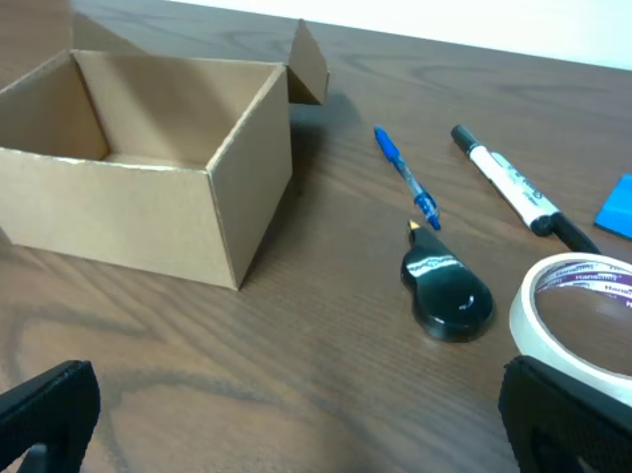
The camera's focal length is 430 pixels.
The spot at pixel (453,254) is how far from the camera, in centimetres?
Roughly 30.9 centimetres.

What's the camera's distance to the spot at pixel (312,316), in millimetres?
Roughly 274 millimetres.

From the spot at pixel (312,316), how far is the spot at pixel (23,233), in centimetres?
Roughly 22.2 centimetres.

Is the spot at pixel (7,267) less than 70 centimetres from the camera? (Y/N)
Y.

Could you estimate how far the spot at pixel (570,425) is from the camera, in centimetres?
Roughly 7.3 centimetres.

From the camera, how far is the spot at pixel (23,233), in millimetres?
Roughly 306 millimetres.

